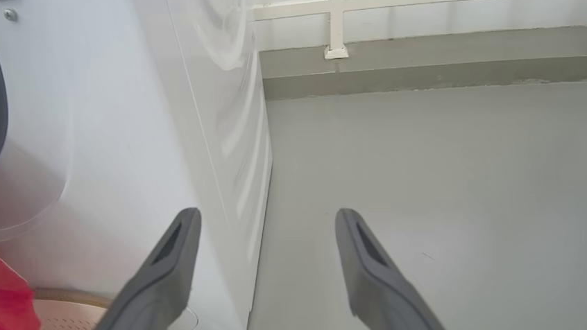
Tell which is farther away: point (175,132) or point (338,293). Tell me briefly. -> point (338,293)
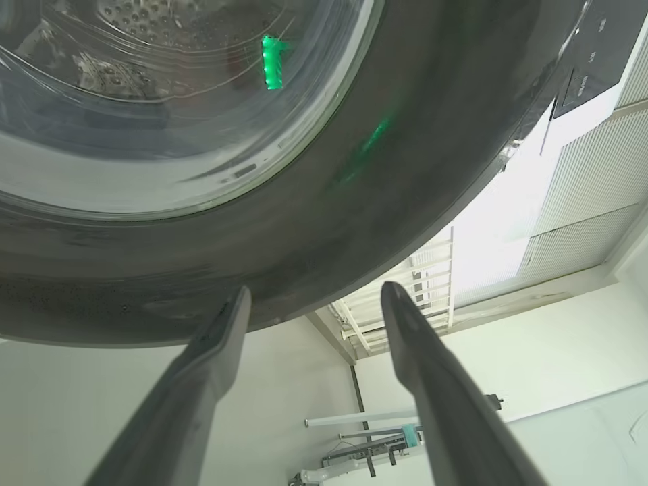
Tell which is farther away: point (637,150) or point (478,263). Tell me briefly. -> point (478,263)
